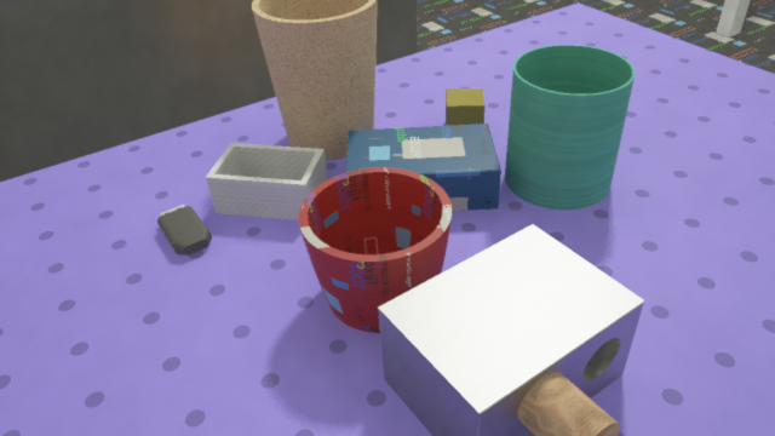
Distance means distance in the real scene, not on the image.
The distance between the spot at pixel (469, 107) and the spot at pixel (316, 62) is 5.0 inches.
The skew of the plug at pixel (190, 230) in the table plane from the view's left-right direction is 56°.
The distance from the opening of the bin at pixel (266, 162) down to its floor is 1.0 inches.
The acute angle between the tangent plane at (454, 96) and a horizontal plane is 0°.
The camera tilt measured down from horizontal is 38°.
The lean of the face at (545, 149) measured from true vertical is 0°.
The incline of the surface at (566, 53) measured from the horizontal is 90°.
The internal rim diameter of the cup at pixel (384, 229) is 2.8 inches.
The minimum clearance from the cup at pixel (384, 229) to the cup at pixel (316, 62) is 4.1 inches.
